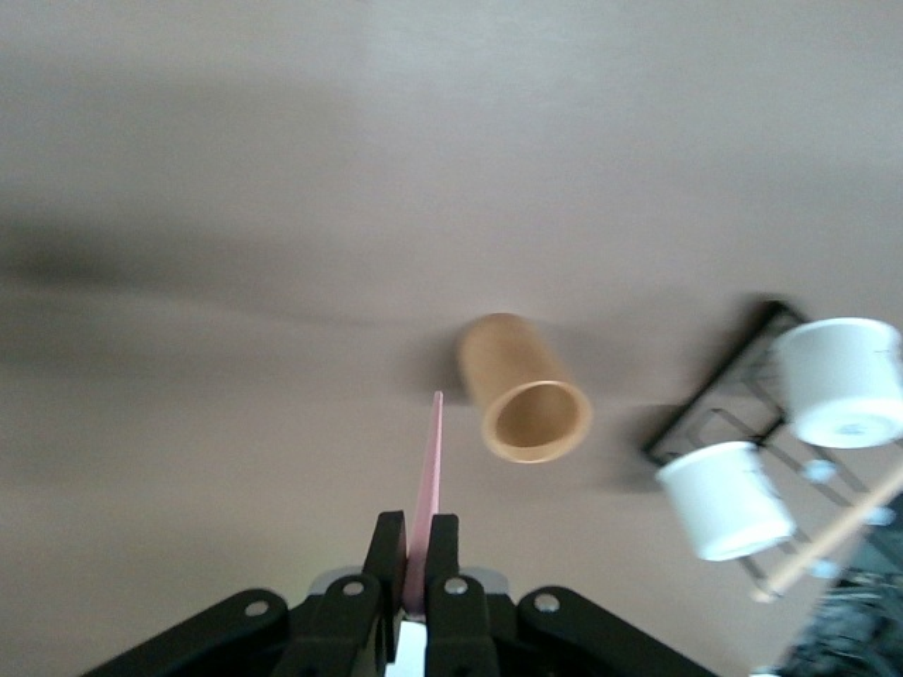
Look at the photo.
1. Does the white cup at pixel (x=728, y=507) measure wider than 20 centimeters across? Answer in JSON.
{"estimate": false}
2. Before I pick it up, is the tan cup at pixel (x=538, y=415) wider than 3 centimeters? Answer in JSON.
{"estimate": true}
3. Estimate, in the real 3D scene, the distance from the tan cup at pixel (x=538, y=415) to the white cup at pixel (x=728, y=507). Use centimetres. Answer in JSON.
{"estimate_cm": 19.3}
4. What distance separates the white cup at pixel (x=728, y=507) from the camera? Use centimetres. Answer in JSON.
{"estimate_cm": 48.8}
